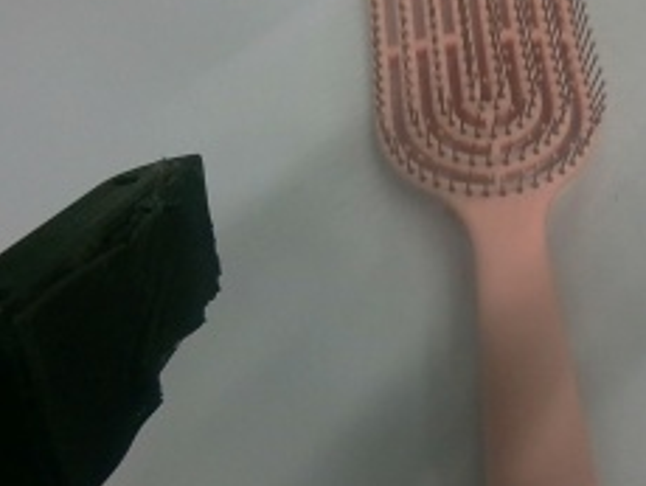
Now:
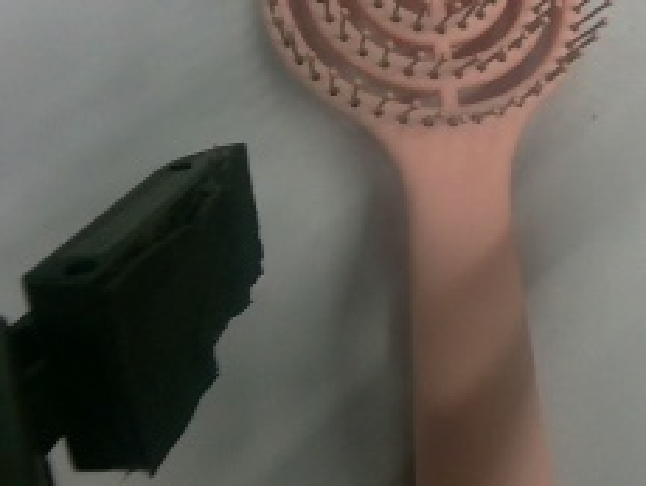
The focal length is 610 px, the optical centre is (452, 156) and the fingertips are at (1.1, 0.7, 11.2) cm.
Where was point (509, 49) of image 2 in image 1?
[542, 144]
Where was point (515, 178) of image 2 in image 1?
[551, 236]
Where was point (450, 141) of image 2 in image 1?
[501, 206]
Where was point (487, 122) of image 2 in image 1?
[527, 192]
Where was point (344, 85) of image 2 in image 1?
[429, 175]
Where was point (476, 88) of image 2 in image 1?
[519, 172]
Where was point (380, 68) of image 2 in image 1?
[453, 162]
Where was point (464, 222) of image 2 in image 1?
[513, 262]
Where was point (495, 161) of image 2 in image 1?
[534, 219]
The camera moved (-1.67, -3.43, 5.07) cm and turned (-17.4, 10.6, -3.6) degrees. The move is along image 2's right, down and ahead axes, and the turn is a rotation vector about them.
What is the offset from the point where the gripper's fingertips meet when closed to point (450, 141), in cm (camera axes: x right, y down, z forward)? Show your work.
Match in image 1: (501, 206)
Lens distortion: small
Corrected for the turn = (501, 206) rotated by (17.4, -10.6, 3.6) degrees = (389, 17)
Parallax in y = 17 - 141 = -124 px
Pixels from centre = 17 - 156 = -139 px
Depth = (focal length × move down - pixels from centre × move ahead) / parallax = (610 × (-3.43) - (-139) × 5.07) / (-124) = (-2092.3 - (-704.73)) / (-124) = -1387.57 / (-124) = 11.2 cm
Right of the camera = (x - centre x) × depth / focal length = (450 - 452) × 11.2 / 610 = 0.0 cm
Down from the camera = (y - centre y) × depth / focal length = (141 - 156) × 11.2 / 610 = -0.3 cm
Offset = (right, down, depth) - fingertips = (0.0, -0.3, 11.2) - (1.1, 0.7, 11.2) = (-1.1, -1.0, 0.0) cm
Between the fingers? yes
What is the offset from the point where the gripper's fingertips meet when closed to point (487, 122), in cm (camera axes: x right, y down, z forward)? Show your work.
Match in image 1: (527, 192)
Lens distortion: small
Corrected for the turn = (527, 192) rotated by (17.4, -10.6, 3.6) degrees = (417, 5)
Parallax in y = 5 - 122 = -117 px
Pixels from centre = 5 - 156 = -151 px
Depth = (focal length × move down - pixels from centre × move ahead) / parallax = (610 × (-3.43) - (-151) × 5.07) / (-117) = (-2092.3 - (-765.57)) / (-117) = -1326.73 / (-117) = 11.3 cm
Right of the camera = (x - centre x) × depth / focal length = (487 - 452) × 11.3 / 610 = 0.6 cm
Down from the camera = (y - centre y) × depth / focal length = (122 - 156) × 11.3 / 610 = -0.6 cm
Offset = (right, down, depth) - fingertips = (0.6, -0.6, 11.3) - (1.1, 0.7, 11.2) = (-0.5, -1.3, 0.1) cm
Between the fingers? maybe
